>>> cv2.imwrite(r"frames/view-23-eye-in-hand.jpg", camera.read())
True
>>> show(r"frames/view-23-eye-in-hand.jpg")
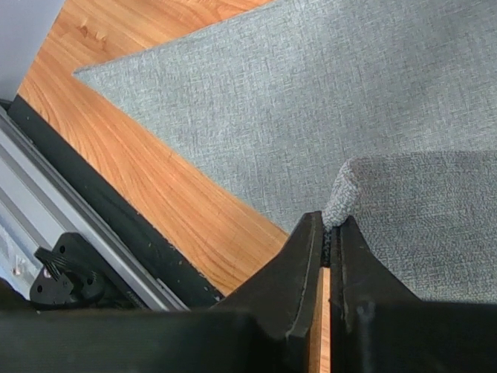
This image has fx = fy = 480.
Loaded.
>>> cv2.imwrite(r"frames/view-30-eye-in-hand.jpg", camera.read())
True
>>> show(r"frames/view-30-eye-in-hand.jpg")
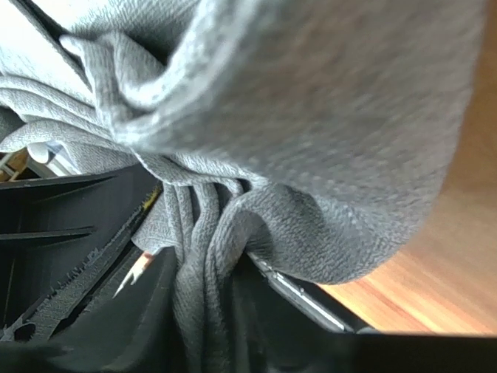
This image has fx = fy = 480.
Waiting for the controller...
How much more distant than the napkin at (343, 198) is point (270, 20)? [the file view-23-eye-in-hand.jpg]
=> About 0.201 m further away.
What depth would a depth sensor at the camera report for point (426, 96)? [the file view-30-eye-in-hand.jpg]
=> That's 0.066 m.
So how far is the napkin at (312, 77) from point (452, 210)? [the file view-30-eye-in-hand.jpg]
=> Best guess: 0.037 m.
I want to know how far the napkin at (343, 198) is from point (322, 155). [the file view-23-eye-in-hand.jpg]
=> roughly 0.175 m
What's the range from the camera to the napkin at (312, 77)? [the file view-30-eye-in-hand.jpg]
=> That's 0.071 m.
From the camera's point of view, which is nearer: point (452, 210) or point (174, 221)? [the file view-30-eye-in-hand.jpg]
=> It's point (452, 210).
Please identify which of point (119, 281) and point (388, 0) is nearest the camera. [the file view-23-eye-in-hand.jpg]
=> Looks like point (388, 0).
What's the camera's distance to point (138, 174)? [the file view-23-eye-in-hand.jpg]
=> I'd say 0.397 m.
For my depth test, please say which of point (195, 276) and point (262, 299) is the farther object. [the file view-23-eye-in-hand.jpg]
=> Point (195, 276) is more distant.
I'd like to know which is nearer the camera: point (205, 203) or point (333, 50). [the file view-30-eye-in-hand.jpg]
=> Point (333, 50) is closest.
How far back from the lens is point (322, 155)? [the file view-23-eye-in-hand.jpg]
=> Estimated at 0.312 m.
